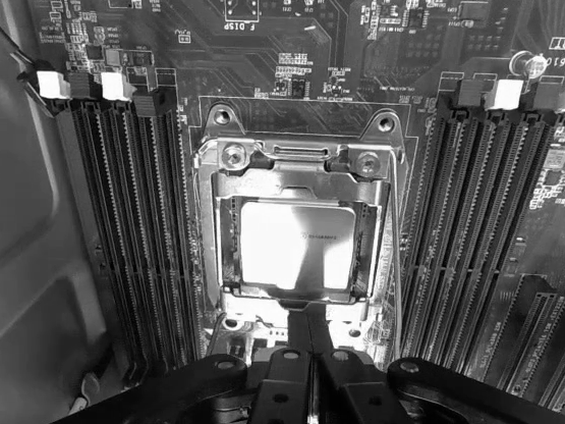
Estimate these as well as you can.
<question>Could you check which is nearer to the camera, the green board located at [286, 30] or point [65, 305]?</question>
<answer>green board located at [286, 30]</answer>
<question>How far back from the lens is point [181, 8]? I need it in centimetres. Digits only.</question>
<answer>12.6</answer>
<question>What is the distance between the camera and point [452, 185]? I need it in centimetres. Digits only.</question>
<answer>14.3</answer>
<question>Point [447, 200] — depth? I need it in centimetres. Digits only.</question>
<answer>14.6</answer>
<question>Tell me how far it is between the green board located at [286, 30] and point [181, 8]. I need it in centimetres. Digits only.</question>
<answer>3.4</answer>
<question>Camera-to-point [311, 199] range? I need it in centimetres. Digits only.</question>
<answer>14.5</answer>
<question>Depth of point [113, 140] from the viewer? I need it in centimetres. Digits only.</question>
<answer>14.4</answer>
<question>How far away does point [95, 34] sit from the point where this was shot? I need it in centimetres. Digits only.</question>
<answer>13.2</answer>
